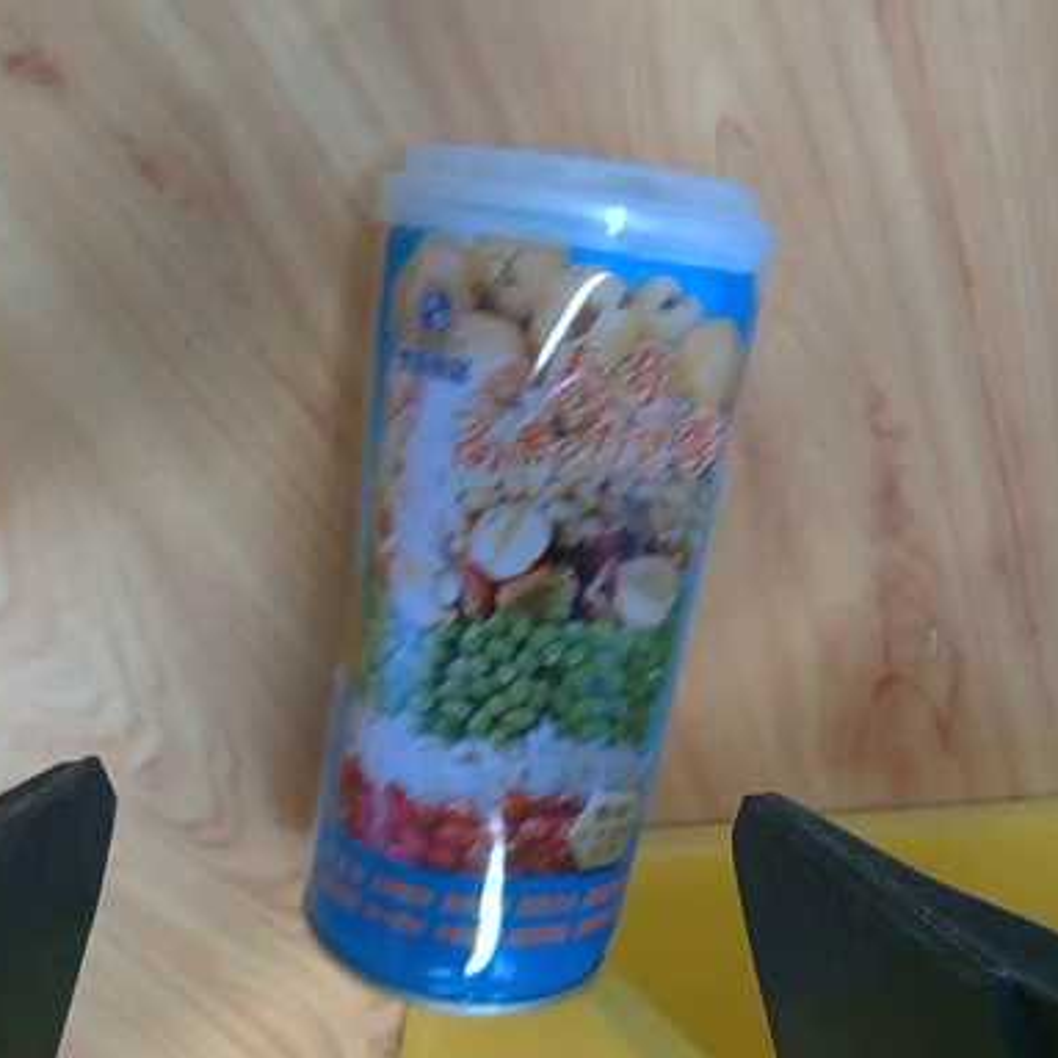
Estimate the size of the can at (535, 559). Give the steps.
True size ≈ 14.4 cm
Edge pixels: (479, 1013), (586, 160)
Apparent size = √((586 - 479)² + (1013 - 160)²) = 860 px
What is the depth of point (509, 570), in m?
0.17
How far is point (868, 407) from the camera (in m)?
0.28
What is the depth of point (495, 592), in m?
0.17
